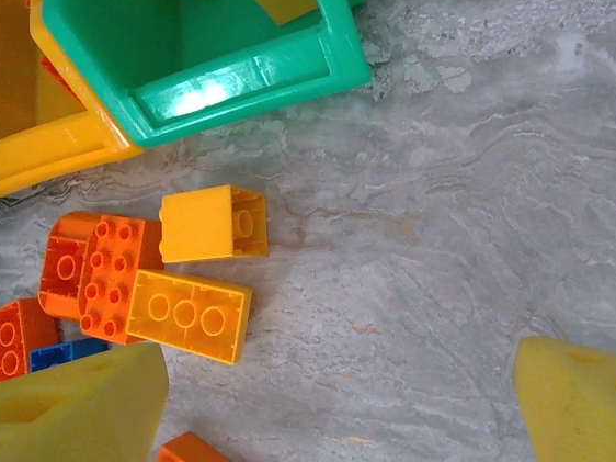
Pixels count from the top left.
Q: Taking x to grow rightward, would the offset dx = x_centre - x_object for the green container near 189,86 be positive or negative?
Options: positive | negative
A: positive
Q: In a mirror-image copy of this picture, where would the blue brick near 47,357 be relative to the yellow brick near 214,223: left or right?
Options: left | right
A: right
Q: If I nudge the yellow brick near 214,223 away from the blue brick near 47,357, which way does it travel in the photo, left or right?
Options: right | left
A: right
